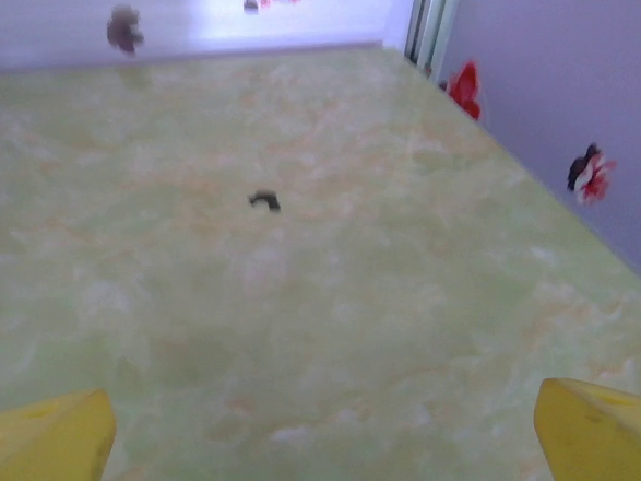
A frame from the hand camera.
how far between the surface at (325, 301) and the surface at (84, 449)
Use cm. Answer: 13.7
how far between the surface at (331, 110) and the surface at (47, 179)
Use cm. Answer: 21.1
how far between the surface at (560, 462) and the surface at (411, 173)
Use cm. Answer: 22.7
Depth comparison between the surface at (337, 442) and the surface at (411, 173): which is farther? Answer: surface at (411, 173)
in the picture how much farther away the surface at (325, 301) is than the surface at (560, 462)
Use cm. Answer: 12.6
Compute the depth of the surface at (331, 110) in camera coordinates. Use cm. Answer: 34.8
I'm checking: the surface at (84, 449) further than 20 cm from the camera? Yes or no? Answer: No
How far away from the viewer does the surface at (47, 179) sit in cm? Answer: 26.4
